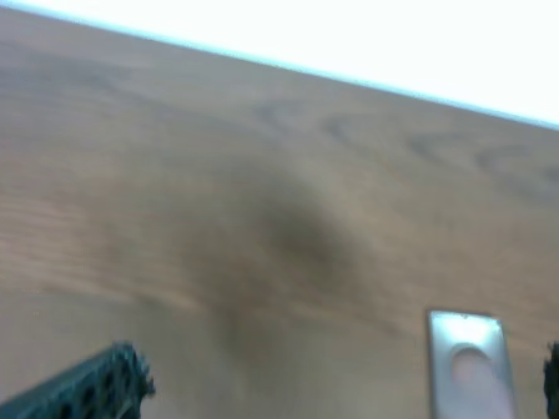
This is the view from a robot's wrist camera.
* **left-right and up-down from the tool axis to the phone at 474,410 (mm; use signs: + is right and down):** [+122, +229]
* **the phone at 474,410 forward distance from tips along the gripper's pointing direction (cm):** 17.4
